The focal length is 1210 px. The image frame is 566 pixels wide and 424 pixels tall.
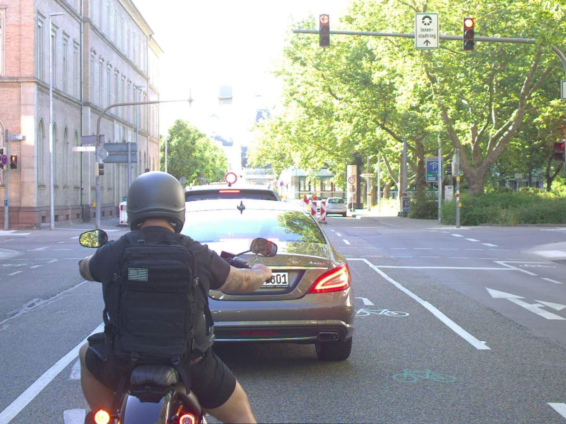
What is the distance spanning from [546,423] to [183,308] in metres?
4.01

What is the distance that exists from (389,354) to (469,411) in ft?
9.39

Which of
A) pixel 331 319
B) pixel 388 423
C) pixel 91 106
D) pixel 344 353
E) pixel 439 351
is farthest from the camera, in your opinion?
pixel 91 106

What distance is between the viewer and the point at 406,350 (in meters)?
11.7

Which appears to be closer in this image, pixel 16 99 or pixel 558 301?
pixel 558 301

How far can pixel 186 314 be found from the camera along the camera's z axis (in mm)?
4882

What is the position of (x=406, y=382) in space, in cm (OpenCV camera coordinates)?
(99, 136, 972)

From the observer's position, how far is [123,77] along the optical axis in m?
70.4

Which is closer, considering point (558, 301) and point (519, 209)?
point (558, 301)

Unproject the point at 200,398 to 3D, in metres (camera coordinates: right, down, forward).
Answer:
(-0.35, 0.78, 5.11)

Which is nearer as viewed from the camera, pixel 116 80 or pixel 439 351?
pixel 439 351

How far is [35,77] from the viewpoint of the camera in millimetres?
48030

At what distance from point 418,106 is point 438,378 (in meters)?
49.9

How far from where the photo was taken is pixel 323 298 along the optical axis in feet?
32.2

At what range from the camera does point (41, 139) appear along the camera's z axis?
48166 millimetres

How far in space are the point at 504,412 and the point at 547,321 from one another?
6422 mm

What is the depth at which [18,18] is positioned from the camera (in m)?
48.2

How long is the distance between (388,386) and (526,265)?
1744cm

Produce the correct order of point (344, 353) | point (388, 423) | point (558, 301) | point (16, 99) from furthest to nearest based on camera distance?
point (16, 99) → point (558, 301) → point (344, 353) → point (388, 423)

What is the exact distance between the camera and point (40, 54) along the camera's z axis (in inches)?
1896

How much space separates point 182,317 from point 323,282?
489 cm

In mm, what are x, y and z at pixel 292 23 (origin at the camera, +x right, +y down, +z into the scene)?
(563, -11614, 75152)

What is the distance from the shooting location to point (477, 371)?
1044 centimetres
